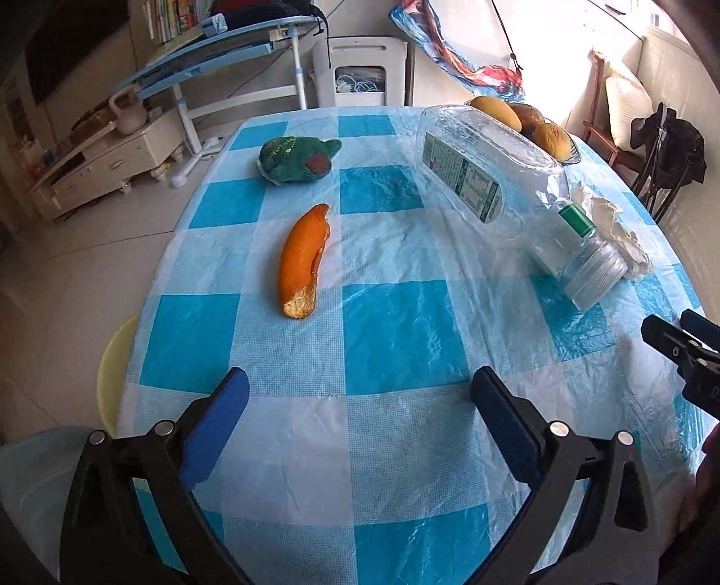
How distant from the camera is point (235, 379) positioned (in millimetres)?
99

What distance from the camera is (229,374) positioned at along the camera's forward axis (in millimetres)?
99

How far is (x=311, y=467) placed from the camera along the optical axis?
0.304 feet

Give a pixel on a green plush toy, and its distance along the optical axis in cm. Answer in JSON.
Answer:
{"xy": [297, 160], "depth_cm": 17.4}

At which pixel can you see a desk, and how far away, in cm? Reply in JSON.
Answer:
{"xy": [396, 324], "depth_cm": 12.8}

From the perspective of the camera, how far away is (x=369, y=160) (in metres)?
0.207

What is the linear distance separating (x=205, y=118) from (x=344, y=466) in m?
1.657

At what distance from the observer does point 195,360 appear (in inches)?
4.60

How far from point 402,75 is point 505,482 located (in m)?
1.184

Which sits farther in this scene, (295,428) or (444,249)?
(444,249)

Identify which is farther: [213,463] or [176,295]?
[176,295]

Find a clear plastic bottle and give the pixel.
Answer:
(509, 194)

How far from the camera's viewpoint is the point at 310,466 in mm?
93

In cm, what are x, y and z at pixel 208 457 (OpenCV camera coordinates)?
(-4.8, 5.3, 6.7)

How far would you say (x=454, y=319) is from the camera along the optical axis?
12.9 centimetres

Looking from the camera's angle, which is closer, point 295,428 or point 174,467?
point 174,467

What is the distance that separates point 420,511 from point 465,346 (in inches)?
3.01

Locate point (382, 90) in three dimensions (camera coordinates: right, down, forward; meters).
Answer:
(0.095, -0.806, 0.898)

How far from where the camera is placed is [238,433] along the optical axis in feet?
0.325

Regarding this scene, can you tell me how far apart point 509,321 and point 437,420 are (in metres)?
0.063

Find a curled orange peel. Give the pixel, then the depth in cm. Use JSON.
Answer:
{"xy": [304, 261], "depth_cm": 13.3}
